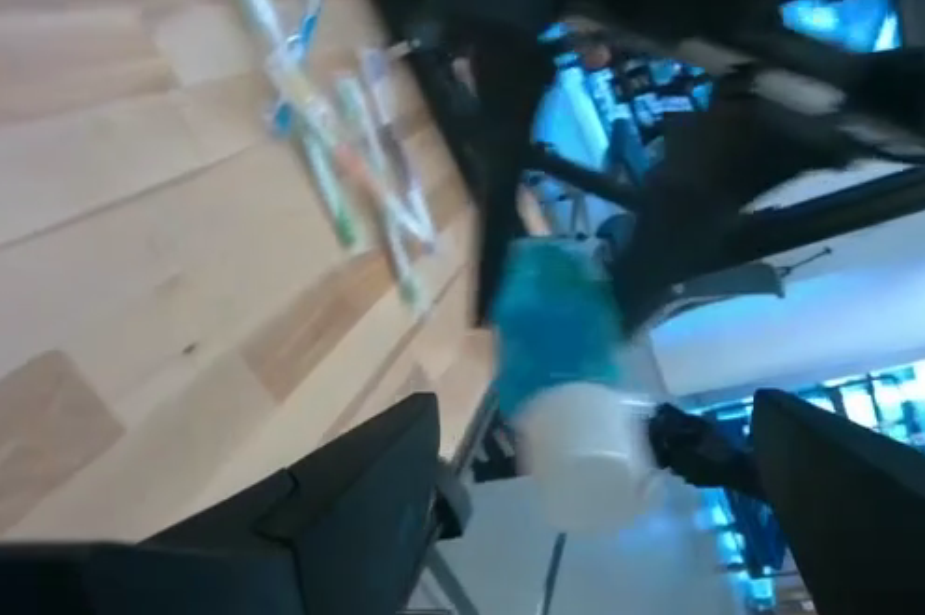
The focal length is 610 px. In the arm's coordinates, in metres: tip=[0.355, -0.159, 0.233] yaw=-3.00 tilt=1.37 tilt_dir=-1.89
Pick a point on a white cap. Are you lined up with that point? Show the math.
White cap: pixel (584, 450)
Where the gripper would land if lowered vertically: (579, 415)
Offset right in the picture ~ 0.000 m
Offset up in the picture ~ -0.007 m
Picture right, in the arm's axes = (cos(yaw), sin(yaw)) = (cos(-3.00), sin(-3.00)) = (-0.990, -0.141)
Picture up, in the arm's axes = (-sin(yaw), cos(yaw)) = (0.141, -0.990)
Move = offset right * picture right + offset up * picture up = 0.000 * (-0.990, -0.141) + (-0.007) * (0.141, -0.990) = (-0.001, 0.007) m
Goal = tip + move = (0.355, -0.159) + (-0.001, 0.007) = (0.354, -0.152) m
Length of the move = sqrt((-0.001)**2 + 0.007**2) = 0.007 m
Lined up (within 0.02 m)? 0.007 < 0.02, so yes
